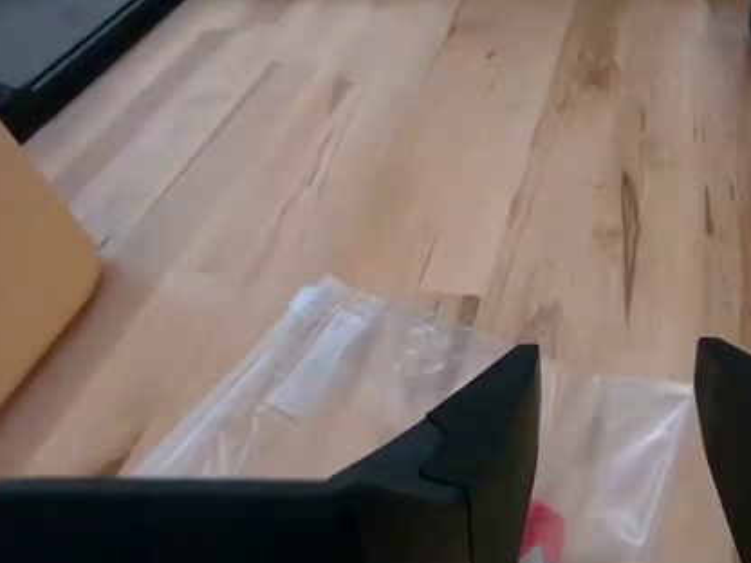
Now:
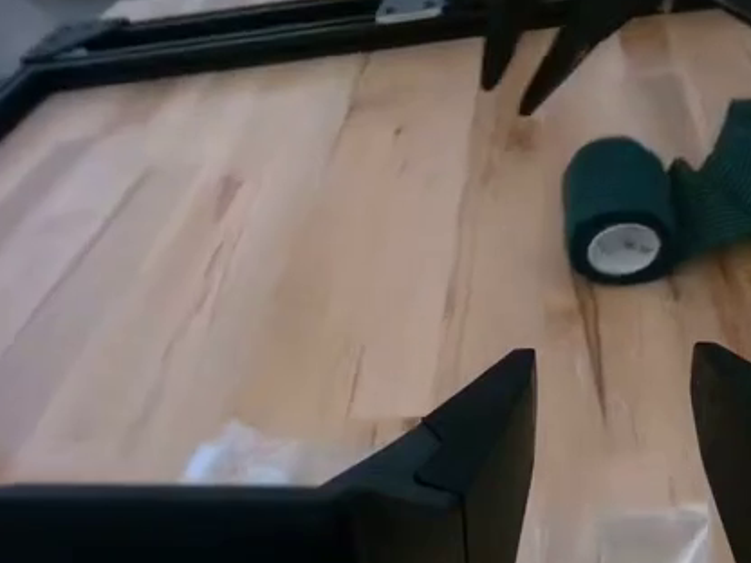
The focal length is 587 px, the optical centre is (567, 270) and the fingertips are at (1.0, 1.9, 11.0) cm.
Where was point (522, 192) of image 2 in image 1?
[592, 124]
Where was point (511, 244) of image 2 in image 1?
[574, 167]
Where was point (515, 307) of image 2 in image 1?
[567, 222]
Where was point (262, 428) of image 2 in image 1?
[350, 283]
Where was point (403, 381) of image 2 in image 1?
[466, 267]
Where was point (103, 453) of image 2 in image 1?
[229, 284]
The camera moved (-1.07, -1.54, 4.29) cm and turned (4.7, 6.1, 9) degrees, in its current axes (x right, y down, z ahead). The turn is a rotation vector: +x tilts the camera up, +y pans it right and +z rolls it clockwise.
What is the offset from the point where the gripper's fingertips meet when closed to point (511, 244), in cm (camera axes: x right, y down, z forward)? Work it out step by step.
Same point in image 1: (574, 167)
Lens distortion: small
Corrected for the turn = (574, 167) rotated by (-4.7, -6.1, -9) degrees = (499, 221)
Shift in y = 221 - 244 = -23 px
Pixels from centre = 221 - 270 = -49 px
Depth = (focal length * move down - pixels from centre * move ahead) / shift = (587 * (-1.54) - (-49) * 4.29) / (-23) = (-903.98 - (-210.21)) / (-23) = -693.77 / (-23) = 30.2 cm
Right of the camera = (x - centre x) * depth / focal length = (511 - 567) * 30.2 / 587 = -2.9 cm
Down from the camera = (y - centre y) * depth / focal length = (244 - 270) * 30.2 / 587 = -1.3 cm
Offset = (right, down, depth) - fingertips = (-2.9, -1.3, 30.2) - (1.0, 1.9, 11.0) = (-3.9, -3.2, 19.2) cm
Between the fingers? no
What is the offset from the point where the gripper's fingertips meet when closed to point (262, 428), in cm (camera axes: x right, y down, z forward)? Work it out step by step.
Same point in image 1: (350, 283)
Lens distortion: small
Corrected for the turn = (350, 283) rotated by (-4.7, -6.1, -9) degrees = (283, 374)
Shift in y = 374 - 428 = -54 px
Pixels from centre = 374 - 270 = 104 px
Depth = (focal length * move down - pixels from centre * move ahead) / shift = (587 * (-1.54) - 104 * 4.29) / (-54) = (-903.98 - 446.16) / (-54) = -1350.14 / (-54) = 25.0 cm
Right of the camera = (x - centre x) * depth / focal length = (262 - 567) * 25.0 / 587 = -13.0 cm
Down from the camera = (y - centre y) * depth / focal length = (428 - 270) * 25.0 / 587 = 6.7 cm
Offset = (right, down, depth) - fingertips = (-13.0, 6.7, 25.0) - (1.0, 1.9, 11.0) = (-14.0, 4.8, 14.0) cm
Between the fingers? no
